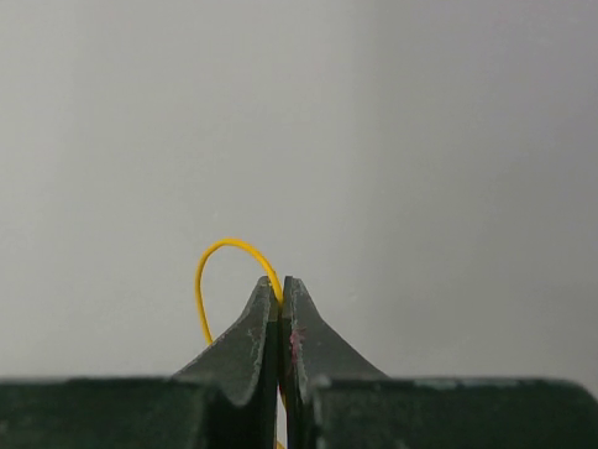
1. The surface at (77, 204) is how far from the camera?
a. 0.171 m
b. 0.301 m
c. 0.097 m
b
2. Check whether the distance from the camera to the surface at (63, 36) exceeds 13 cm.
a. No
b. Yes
b
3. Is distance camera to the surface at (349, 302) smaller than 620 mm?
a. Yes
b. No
a
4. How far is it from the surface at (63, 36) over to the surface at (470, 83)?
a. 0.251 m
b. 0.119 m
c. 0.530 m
a
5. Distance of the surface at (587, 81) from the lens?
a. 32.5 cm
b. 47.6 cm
a
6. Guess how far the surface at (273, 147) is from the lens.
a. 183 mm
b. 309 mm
b
